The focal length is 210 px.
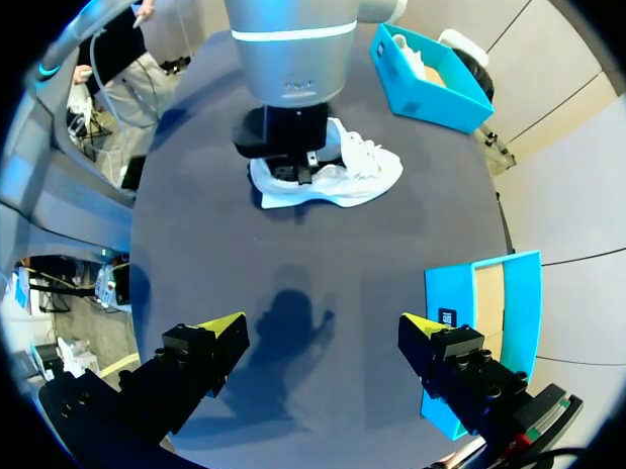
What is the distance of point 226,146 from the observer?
415mm

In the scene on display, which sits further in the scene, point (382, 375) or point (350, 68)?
point (350, 68)

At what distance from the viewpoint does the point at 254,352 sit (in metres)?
0.338

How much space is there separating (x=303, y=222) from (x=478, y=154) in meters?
0.598

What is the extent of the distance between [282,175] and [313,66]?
22.8 cm

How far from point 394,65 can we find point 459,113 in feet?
0.737

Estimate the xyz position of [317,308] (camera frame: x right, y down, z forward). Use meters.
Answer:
(0.006, 0.133, 0.366)

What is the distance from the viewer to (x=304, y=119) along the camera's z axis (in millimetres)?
195

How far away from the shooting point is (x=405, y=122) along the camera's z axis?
0.474m

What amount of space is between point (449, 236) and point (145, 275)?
26.81 inches

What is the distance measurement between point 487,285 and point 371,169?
1.393ft

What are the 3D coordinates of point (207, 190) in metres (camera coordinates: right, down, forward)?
(-0.215, -0.090, 0.392)

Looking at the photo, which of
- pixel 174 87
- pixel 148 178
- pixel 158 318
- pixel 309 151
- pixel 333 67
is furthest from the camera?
pixel 174 87

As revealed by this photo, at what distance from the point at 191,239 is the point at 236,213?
10.4cm

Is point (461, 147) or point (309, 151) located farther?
point (461, 147)

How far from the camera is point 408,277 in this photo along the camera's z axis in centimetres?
39.1

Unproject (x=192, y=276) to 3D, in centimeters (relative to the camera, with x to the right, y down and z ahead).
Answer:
(-23.1, 7.8, 35.6)

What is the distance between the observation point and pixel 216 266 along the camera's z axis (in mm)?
365

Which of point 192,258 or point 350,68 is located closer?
point 192,258

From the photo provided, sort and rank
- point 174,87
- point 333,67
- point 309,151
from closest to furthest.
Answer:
point 333,67
point 309,151
point 174,87

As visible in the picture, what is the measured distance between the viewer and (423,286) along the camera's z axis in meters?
0.390

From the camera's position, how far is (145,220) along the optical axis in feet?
1.200

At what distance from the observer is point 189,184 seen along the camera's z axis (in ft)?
1.284
